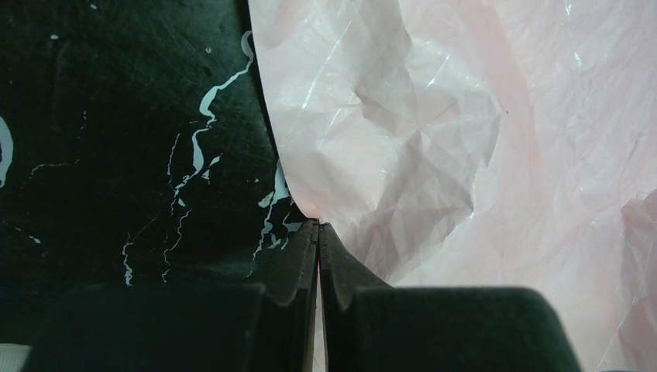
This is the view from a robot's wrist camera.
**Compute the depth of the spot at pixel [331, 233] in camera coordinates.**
12.5 cm

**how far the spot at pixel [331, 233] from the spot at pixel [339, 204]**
2.3 cm

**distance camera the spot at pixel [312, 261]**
9.9 cm

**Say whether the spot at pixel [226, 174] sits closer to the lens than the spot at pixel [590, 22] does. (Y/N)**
Y

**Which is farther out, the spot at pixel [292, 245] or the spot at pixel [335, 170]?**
the spot at pixel [335, 170]

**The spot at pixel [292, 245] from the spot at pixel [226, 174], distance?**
3.7 cm

